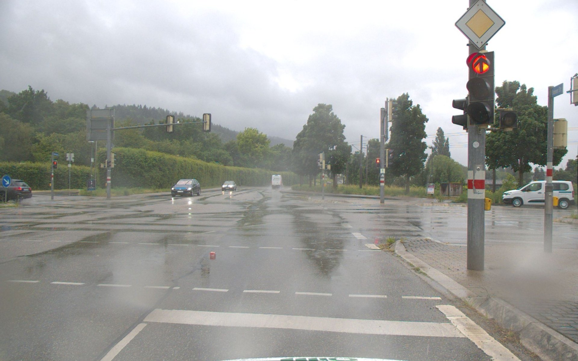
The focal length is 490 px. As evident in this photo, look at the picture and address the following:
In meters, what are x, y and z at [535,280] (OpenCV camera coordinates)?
(3.58, 1.46, 7.20)

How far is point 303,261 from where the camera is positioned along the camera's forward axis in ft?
28.9

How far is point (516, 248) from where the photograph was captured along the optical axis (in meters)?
10.9

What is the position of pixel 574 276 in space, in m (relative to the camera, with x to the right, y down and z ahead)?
(4.44, 1.49, 7.68)

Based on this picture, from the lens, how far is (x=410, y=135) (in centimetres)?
4843

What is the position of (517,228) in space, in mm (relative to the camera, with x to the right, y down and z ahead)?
(7035, 1538, 15290)

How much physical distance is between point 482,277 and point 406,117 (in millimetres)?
38729

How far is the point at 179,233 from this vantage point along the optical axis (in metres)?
13.1

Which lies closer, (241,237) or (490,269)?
(490,269)

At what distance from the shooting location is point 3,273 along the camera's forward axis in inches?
299

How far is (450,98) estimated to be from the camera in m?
8.39

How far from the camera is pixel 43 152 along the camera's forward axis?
3035 inches

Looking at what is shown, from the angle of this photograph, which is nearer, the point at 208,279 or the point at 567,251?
the point at 208,279

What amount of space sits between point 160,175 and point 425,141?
2814cm

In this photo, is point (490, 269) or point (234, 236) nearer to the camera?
point (490, 269)

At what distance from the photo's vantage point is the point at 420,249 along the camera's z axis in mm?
10250

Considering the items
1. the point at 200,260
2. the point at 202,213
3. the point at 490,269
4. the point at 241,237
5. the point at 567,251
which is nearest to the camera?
the point at 490,269

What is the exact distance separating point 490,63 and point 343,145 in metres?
45.8

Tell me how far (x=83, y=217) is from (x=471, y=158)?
14414 millimetres

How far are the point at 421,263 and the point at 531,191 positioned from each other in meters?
27.8

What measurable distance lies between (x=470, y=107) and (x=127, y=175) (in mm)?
45467

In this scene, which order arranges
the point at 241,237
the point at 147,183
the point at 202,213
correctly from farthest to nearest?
1. the point at 147,183
2. the point at 202,213
3. the point at 241,237

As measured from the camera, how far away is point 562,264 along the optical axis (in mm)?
8683
